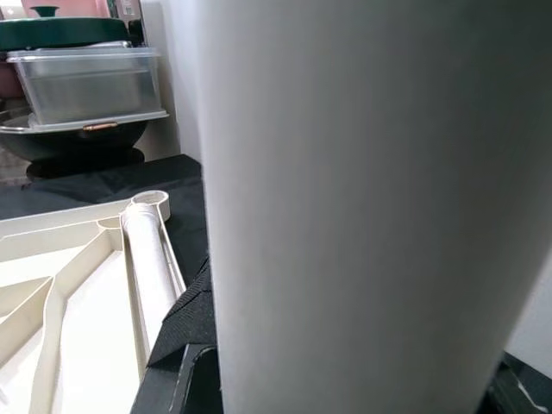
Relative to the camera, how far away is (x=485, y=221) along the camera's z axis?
4.3 centimetres

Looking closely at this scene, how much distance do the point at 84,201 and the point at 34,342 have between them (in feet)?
1.119

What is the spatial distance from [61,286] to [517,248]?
0.421m

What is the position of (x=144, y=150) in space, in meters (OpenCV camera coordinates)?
(-0.319, -0.129, 0.831)

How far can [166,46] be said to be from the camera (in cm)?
72.7

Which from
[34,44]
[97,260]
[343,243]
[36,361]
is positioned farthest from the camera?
[34,44]

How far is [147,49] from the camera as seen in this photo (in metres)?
0.746

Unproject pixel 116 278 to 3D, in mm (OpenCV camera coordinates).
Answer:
(-185, 85, 398)

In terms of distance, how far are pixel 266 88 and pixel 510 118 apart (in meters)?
0.027

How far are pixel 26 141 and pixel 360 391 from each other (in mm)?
859

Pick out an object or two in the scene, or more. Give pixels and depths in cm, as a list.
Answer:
- leg (345, 216): 4.3 cm

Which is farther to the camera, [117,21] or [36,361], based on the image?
[117,21]

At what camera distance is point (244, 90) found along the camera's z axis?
0.040 m

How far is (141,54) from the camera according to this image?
74.3cm

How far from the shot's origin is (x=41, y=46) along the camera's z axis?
685mm

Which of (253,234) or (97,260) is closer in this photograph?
(253,234)

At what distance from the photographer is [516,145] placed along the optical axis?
3.9cm

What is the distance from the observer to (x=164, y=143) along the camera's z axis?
82.7 cm
